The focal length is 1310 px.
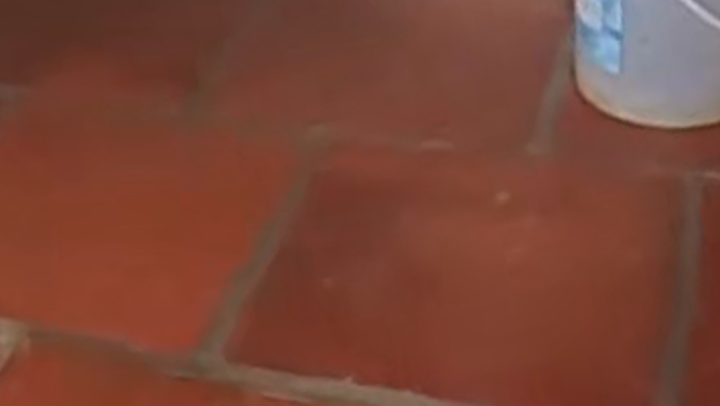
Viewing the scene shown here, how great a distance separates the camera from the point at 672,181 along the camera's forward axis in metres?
1.229

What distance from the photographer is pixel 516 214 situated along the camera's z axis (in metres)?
1.156

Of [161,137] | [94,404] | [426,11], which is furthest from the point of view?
[426,11]

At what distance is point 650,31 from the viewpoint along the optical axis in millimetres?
1245

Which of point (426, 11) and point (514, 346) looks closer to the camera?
point (514, 346)

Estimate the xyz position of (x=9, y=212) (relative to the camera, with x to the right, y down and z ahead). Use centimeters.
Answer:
(-33.5, 0.9, 123.4)

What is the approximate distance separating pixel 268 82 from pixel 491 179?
12.70 inches

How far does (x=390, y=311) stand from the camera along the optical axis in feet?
3.450

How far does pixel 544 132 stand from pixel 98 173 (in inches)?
17.13

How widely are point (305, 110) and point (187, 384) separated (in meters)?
0.484

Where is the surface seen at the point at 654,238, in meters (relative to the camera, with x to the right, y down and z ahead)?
(0.249, 0.029, 1.144)

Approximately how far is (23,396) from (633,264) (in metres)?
0.511

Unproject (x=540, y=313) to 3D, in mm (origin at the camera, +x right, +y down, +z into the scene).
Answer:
(144, 88, 1074)

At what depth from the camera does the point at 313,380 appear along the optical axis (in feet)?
3.324

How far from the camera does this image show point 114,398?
0.952 metres

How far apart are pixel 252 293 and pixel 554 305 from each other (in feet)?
0.805

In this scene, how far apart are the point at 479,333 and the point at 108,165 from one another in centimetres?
44.3

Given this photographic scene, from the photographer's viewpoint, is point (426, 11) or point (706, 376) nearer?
point (706, 376)

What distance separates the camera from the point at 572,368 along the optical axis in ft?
3.431

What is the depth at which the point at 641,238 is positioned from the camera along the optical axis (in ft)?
3.750

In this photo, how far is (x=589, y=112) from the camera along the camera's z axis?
131.5 centimetres

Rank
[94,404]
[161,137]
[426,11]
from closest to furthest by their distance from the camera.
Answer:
1. [94,404]
2. [161,137]
3. [426,11]
